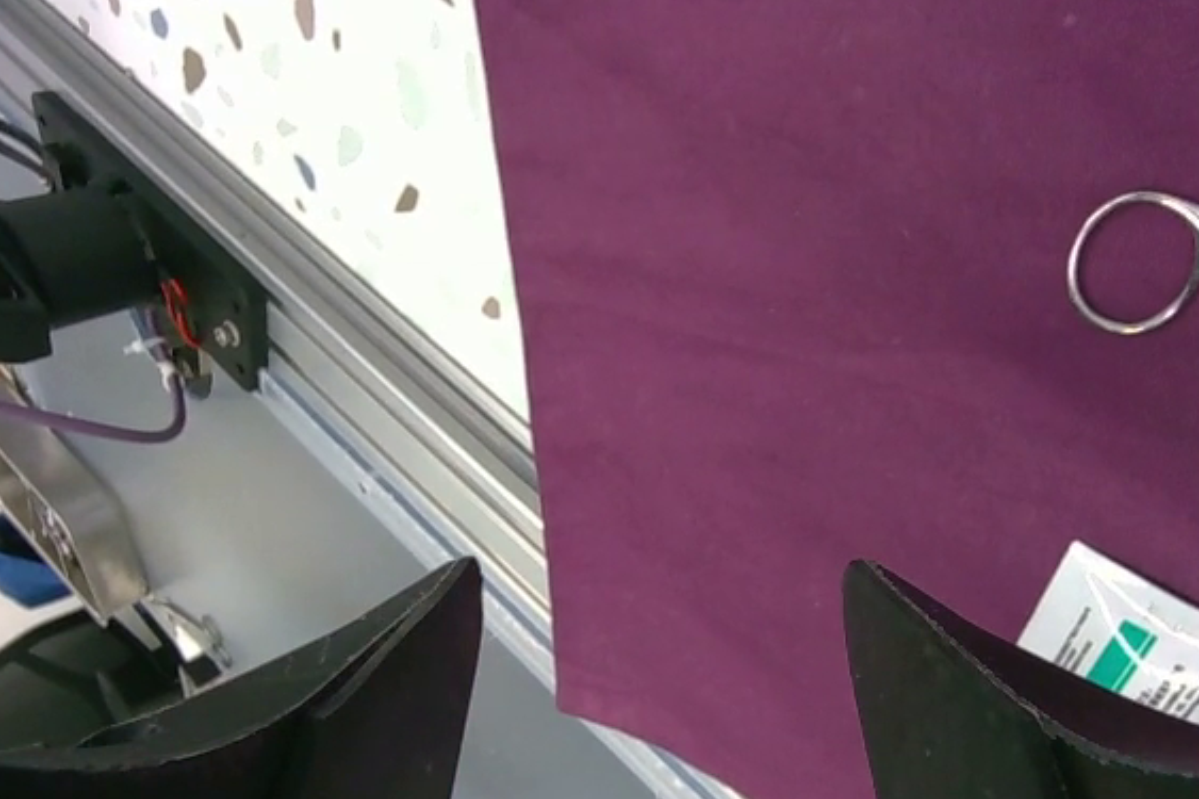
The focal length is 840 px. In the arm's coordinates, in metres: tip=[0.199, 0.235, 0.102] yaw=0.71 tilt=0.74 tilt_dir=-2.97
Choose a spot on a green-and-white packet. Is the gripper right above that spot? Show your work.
Green-and-white packet: at (1142, 648)
Where the gripper would land: (888, 408)
Gap right in the picture ≈ 0.070 m
Gap up in the picture ≈ -0.042 m
Picture right, in the arm's axes = (cos(yaw), sin(yaw)) = (cos(0.71), sin(0.71)) = (0.758, 0.652)
Picture up, in the arm's axes = (-sin(yaw), cos(yaw)) = (-0.652, 0.758)
Move = gap right * picture right + gap up * picture up = 0.070 * (0.758, 0.652) + (-0.042) * (-0.652, 0.758) = (0.080, 0.014) m
Goal = tip + move = (0.199, 0.235) + (0.080, 0.014) = (0.279, 0.249) m
Distance to move = sqrt(0.080^2 + 0.014^2) = 0.081 m
Lined up (within 0.02 m)? 0.081 >= 0.02, so no
